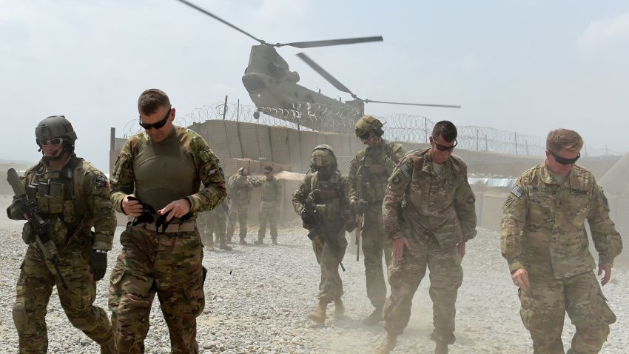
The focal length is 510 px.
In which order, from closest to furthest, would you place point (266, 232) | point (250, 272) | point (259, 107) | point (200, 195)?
point (200, 195) → point (250, 272) → point (266, 232) → point (259, 107)

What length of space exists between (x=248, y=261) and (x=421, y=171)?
20.7 feet

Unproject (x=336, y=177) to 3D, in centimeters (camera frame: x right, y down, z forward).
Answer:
(25, 0, 586)

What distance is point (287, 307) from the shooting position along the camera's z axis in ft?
19.5

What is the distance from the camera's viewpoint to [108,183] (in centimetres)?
361

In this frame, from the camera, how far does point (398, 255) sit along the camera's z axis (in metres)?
4.17

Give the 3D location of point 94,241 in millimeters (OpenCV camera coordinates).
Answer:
(-1493, 434, 3441)

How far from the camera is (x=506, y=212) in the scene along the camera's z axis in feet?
11.9

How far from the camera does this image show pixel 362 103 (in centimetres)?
2589

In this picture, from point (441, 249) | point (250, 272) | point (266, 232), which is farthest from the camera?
point (266, 232)

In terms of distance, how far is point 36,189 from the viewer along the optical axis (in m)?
3.55

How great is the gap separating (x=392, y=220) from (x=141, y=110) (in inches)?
87.1

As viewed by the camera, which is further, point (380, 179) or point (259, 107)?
point (259, 107)

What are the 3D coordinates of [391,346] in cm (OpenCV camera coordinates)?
(64, 141, 420)

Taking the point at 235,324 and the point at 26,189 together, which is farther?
the point at 235,324

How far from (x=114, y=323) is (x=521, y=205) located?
2.78 metres

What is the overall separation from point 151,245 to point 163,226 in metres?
0.16

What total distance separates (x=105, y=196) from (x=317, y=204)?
270 cm

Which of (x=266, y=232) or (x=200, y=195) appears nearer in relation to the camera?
(x=200, y=195)

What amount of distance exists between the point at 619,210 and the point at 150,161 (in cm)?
972

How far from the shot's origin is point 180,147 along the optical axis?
296cm

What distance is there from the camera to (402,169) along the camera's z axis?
4199 mm

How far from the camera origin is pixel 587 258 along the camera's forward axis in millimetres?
3479
